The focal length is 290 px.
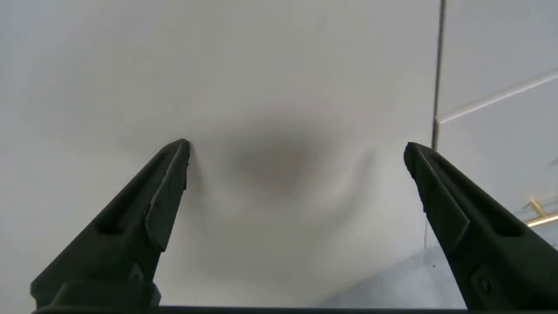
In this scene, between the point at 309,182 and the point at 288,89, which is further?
the point at 309,182

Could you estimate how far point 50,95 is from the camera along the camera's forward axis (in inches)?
4.17

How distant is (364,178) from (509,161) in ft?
0.471

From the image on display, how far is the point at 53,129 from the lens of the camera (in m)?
0.119

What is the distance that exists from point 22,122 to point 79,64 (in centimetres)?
4.0

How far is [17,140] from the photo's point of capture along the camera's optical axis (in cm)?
11.9

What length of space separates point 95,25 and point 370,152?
159mm

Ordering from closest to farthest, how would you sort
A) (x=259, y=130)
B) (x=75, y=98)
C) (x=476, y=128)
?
1. (x=75, y=98)
2. (x=259, y=130)
3. (x=476, y=128)

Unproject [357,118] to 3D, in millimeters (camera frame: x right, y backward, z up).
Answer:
(44, -157, 20)

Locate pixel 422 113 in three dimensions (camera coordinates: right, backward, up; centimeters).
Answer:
(8.6, -16.8, 2.4)

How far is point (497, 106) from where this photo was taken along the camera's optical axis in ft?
0.587

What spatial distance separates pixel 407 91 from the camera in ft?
0.491

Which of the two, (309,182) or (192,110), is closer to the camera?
(192,110)

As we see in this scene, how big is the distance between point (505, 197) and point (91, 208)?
40.1 centimetres

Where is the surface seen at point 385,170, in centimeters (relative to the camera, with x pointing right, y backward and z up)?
(8.2, -21.4, -1.2)

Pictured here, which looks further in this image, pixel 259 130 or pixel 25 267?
pixel 25 267

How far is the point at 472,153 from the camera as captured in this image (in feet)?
0.729

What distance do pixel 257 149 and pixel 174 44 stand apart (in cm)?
7.2

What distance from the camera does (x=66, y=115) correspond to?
0.375 feet

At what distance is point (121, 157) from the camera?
5.54 inches

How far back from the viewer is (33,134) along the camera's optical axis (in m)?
0.119

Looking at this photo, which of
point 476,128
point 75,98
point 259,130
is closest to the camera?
point 75,98

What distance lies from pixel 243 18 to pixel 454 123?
0.154 metres
